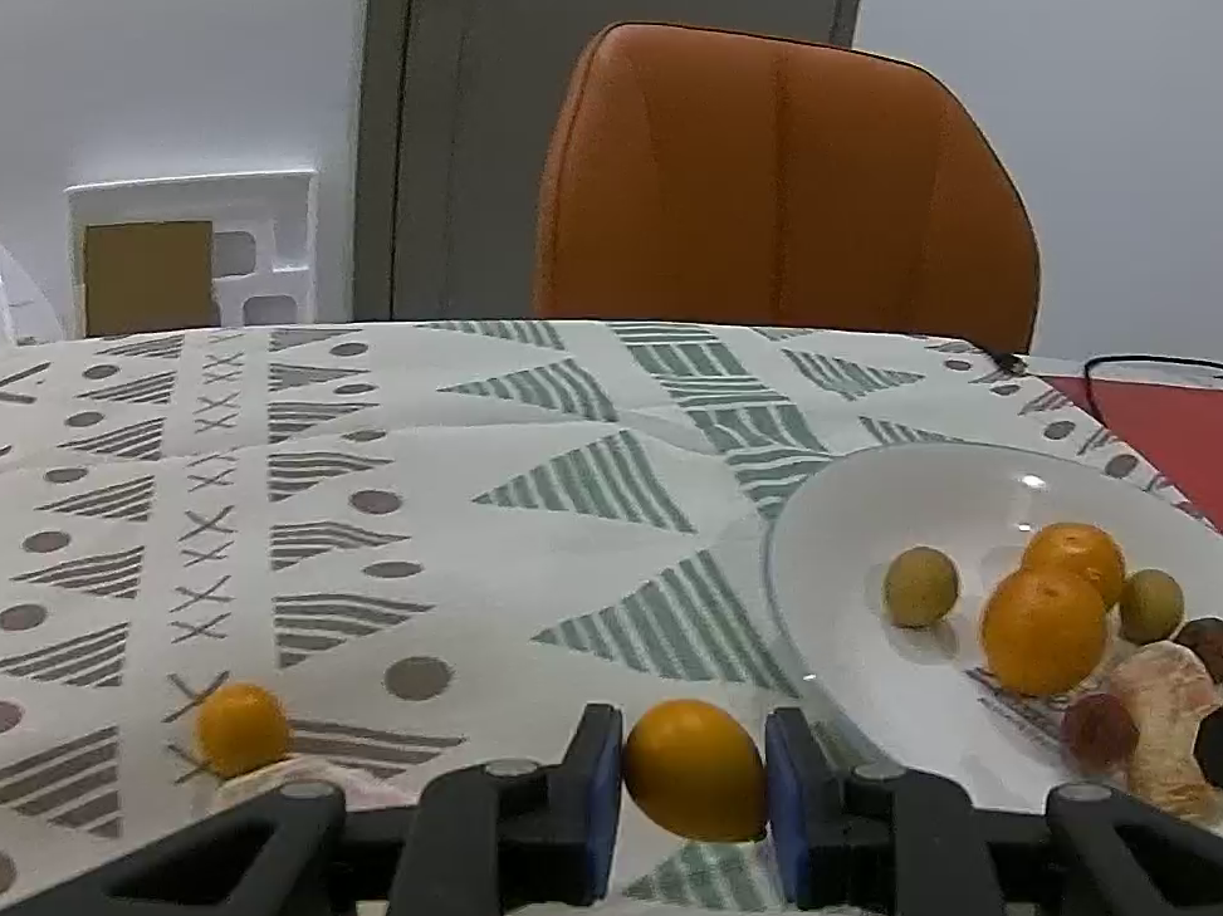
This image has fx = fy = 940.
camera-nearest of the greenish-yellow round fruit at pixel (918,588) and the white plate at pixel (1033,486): the greenish-yellow round fruit
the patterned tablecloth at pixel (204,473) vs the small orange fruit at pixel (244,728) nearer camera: the small orange fruit
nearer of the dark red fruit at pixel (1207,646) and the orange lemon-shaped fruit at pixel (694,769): the orange lemon-shaped fruit
